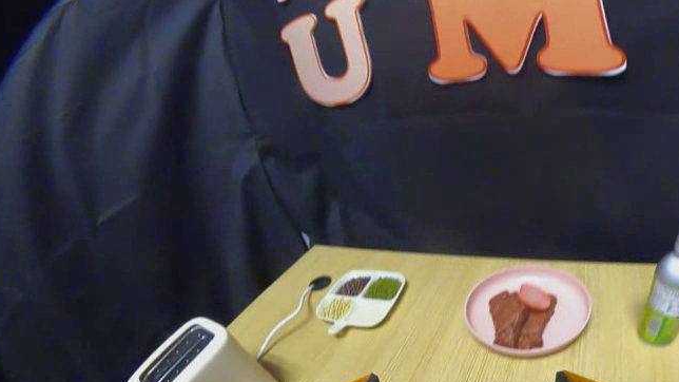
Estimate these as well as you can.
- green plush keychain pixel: not in frame
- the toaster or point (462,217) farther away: point (462,217)
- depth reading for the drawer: drawer not found
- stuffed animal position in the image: can't see any stuffed animal
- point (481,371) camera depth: 14.9 inches
